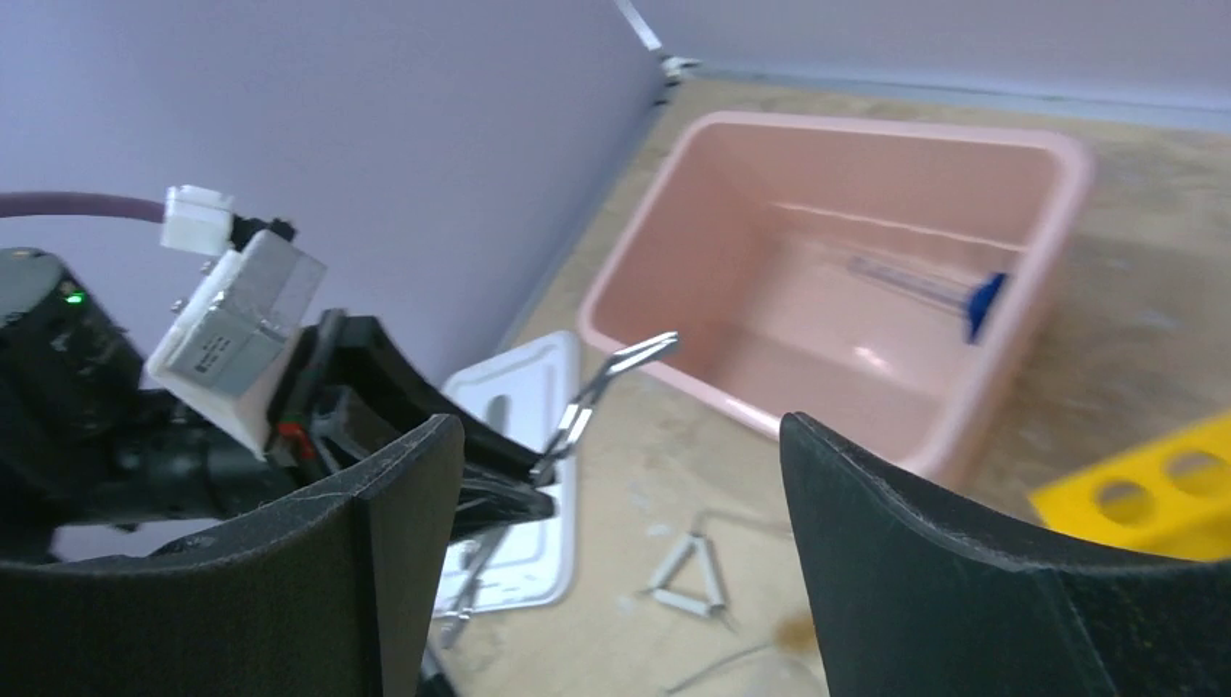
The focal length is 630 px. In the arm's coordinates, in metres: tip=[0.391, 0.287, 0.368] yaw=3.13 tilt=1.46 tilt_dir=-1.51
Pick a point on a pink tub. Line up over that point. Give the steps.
Pink tub: at (788, 196)
Going straight down, the gripper lands at: (943, 618)
Gap right in the picture ≈ -0.029 m
Gap up in the picture ≈ 0.328 m
Picture right, in the arm's axes = (cos(yaw), sin(yaw)) = (cos(3.13), sin(3.13)) = (-1.000, 0.012)
Picture up, in the arm's axes = (-sin(yaw), cos(yaw)) = (-0.012, -1.000)
Move = gap right * picture right + gap up * picture up = -0.029 * (-1.000, 0.012) + 0.328 * (-0.012, -1.000) = (0.025, -0.328) m
New position = tip + move = (0.391, 0.287) + (0.025, -0.328) = (0.416, -0.041) m
Distance to move = sqrt(0.025^2 + (-0.328)^2) = 0.329 m
Lined up to begin with (within 0.02 m)? 0.329 >= 0.02, so no
